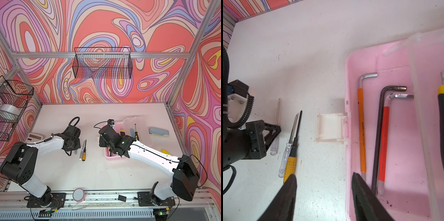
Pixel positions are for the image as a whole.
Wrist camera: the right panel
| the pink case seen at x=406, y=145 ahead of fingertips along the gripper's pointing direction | 0.110 m |
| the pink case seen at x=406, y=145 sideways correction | Right by 0.157 m |
